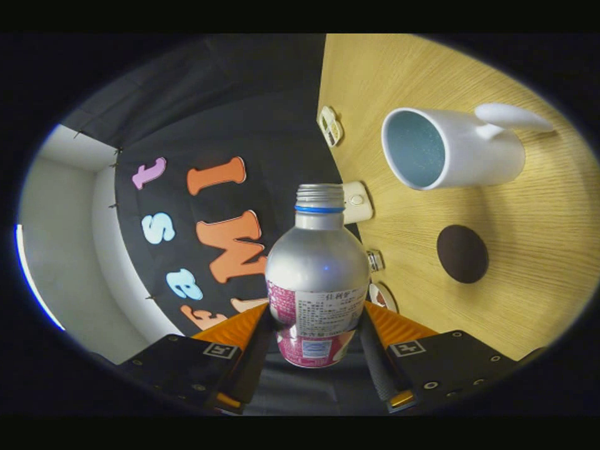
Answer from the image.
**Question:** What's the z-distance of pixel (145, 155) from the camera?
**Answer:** 73.6 centimetres.

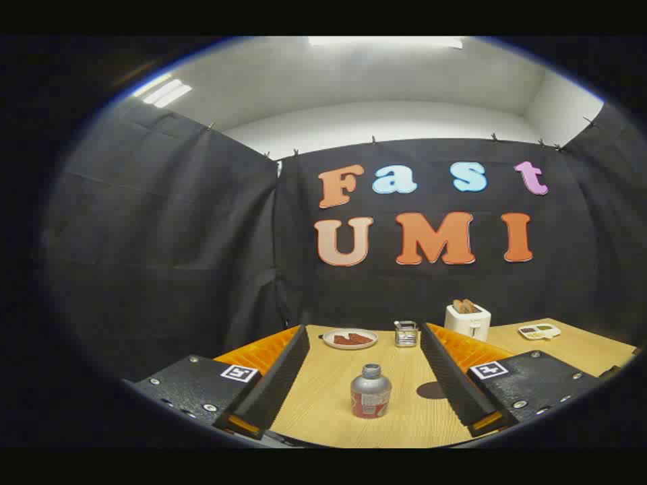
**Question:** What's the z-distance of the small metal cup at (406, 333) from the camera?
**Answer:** 65.6 centimetres.

